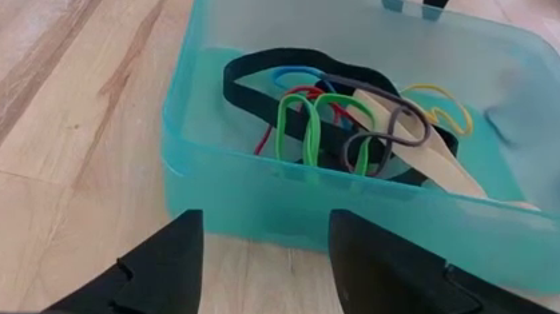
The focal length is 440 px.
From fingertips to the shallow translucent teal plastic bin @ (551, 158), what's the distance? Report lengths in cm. I estimate 26.8 cm.
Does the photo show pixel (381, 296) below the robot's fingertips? Yes.
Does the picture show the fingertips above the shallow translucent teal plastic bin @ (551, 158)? No.
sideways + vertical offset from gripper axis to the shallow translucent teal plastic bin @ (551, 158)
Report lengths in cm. You'd move 20.4 cm right and 4.6 cm down.
